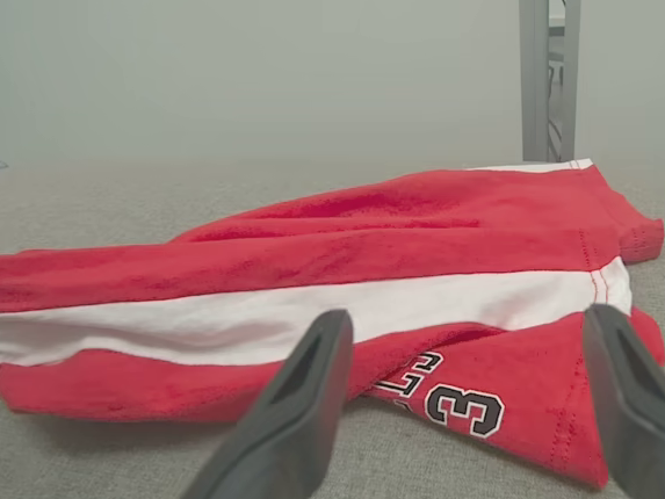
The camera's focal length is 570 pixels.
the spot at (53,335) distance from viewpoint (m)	0.26
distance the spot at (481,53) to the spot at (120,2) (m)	0.52
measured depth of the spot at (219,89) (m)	0.90
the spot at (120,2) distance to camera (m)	0.89
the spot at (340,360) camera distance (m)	0.10
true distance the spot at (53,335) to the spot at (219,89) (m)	0.69
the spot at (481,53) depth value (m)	0.71
